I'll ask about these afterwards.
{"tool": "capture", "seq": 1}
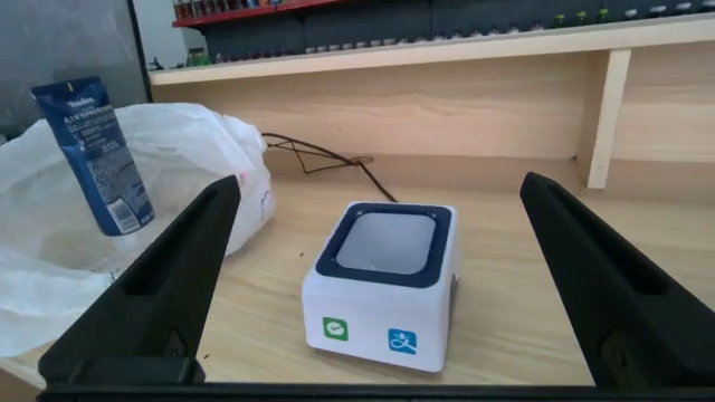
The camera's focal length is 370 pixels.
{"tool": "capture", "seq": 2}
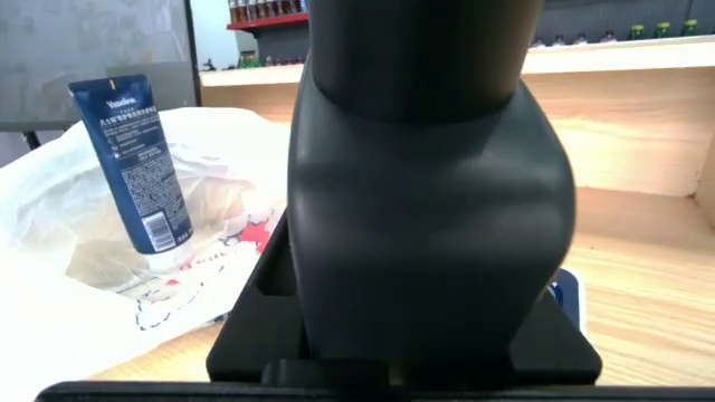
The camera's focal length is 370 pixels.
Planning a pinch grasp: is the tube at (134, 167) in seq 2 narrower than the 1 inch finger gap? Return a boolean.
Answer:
false
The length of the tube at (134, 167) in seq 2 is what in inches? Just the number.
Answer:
6.6
